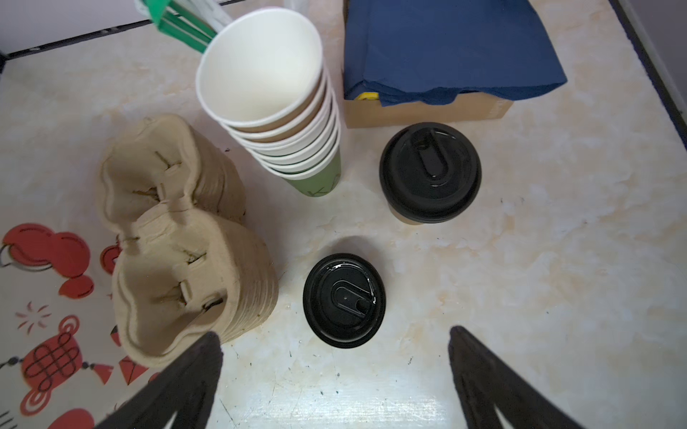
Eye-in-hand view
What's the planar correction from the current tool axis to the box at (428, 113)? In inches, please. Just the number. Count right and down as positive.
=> (4.6, -2.0)
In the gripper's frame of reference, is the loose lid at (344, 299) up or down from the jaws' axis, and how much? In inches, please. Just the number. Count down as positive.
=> 4.9
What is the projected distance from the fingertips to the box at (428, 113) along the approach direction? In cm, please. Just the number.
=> 26.2
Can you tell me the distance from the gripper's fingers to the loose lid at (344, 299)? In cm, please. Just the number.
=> 18.7
